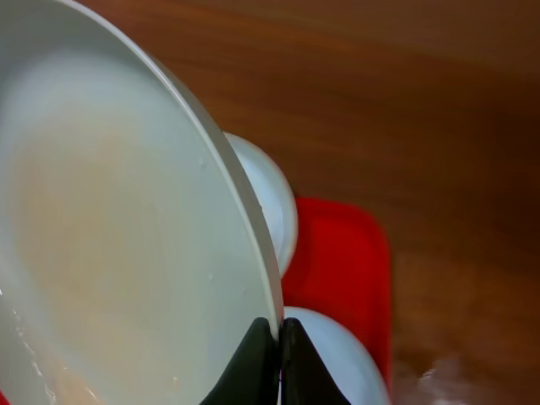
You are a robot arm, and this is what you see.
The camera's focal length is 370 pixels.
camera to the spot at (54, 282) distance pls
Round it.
About 0.13 m.
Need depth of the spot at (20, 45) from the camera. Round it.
About 0.10 m from the camera.
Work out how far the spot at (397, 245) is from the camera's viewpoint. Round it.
0.40 m, roughly.
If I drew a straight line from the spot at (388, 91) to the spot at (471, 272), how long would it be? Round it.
roughly 0.24 m
